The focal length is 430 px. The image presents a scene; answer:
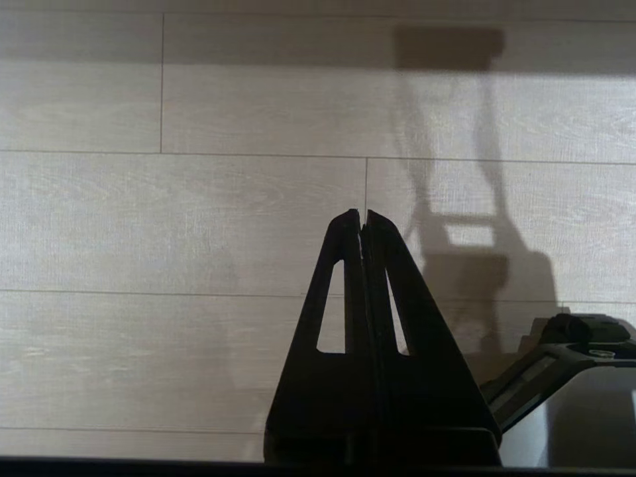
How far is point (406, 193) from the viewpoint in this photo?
59.8 cm

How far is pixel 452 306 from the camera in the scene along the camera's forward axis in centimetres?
60.1

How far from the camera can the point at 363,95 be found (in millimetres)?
595

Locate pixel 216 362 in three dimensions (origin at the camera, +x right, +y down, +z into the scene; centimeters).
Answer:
(-14.2, 17.4, 60.6)

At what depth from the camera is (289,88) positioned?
0.597 meters

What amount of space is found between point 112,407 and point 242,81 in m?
0.494

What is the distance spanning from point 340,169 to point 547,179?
0.290 m

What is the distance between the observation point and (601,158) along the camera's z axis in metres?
0.591

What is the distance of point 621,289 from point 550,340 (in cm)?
14.6

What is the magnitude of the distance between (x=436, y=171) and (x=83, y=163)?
0.493 m

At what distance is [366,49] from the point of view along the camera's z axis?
59.3cm

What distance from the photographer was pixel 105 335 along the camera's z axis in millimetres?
609

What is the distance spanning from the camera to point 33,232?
1.994ft

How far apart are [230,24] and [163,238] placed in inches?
12.22

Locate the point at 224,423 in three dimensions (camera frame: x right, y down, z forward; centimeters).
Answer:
(-13.1, 26.2, 60.7)

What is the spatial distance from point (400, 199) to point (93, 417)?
53.5cm

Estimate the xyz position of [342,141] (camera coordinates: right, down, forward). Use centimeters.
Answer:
(3.4, -13.5, 59.8)

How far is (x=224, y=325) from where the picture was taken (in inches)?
23.83
